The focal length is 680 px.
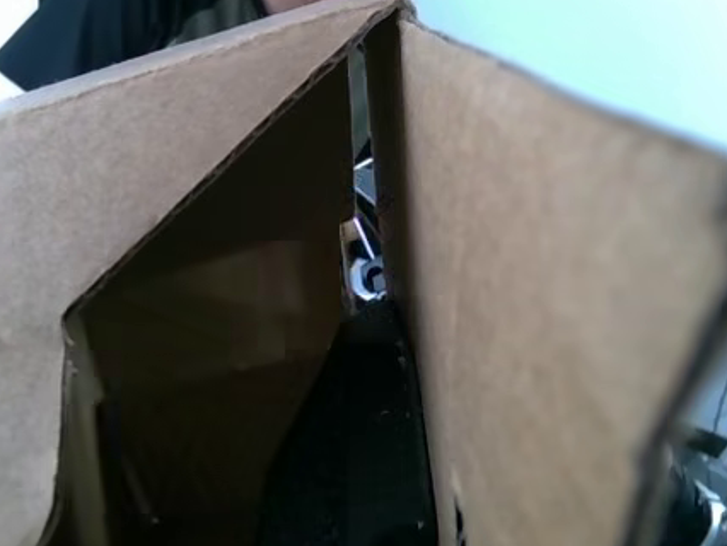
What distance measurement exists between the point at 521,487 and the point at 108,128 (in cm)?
5.4

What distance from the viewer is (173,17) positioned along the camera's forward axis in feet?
2.74

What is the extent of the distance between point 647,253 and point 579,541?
29 millimetres

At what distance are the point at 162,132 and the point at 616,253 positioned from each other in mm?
39

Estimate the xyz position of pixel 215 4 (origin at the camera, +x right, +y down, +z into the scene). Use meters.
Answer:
(-0.188, -0.343, 0.848)

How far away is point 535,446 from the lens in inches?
2.72

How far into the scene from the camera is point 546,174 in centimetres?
6.4

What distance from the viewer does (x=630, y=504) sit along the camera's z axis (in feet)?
0.18

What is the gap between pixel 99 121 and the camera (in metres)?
0.05

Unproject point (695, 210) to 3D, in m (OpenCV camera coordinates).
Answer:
(0.023, -0.004, 0.048)

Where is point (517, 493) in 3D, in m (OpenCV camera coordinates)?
(0.017, 0.024, 0.073)

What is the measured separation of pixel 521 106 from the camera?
0.218 feet

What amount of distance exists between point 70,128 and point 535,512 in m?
0.06

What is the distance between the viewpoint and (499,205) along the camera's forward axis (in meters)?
0.07

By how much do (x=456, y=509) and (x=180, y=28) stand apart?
0.88 meters

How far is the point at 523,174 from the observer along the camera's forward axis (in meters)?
0.07

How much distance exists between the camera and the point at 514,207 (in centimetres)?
7.0

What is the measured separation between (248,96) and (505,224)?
0.03m
